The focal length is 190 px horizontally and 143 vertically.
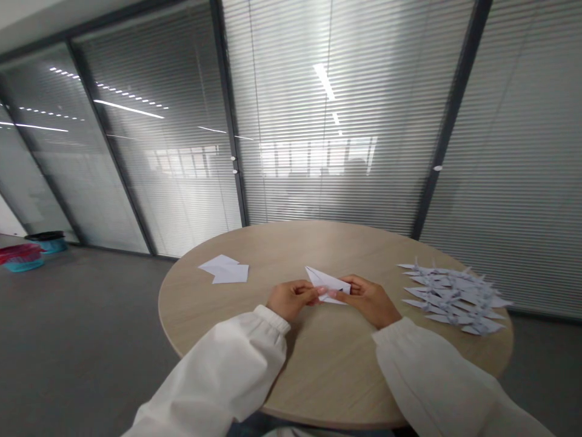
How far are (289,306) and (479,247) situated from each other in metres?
1.277

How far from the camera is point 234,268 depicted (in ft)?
1.790

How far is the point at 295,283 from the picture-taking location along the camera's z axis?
348 millimetres

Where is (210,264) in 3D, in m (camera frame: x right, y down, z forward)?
(-0.240, 0.182, 0.566)

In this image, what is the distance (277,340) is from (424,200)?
1134 millimetres

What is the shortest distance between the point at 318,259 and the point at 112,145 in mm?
1994

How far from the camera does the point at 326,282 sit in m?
0.350

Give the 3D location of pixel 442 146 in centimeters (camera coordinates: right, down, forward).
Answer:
(71.4, -45.1, 95.2)

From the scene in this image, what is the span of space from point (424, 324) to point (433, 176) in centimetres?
96.6

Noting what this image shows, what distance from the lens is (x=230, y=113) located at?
3.690ft

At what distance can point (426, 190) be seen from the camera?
1.038 meters

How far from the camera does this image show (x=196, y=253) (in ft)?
2.075

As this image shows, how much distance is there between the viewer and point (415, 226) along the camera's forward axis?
3.693 ft

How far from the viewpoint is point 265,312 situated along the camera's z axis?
301mm

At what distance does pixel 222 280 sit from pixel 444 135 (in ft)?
4.024

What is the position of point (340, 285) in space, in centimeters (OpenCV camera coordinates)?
(8.8, 15.8, 34.9)

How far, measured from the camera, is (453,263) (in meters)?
0.549
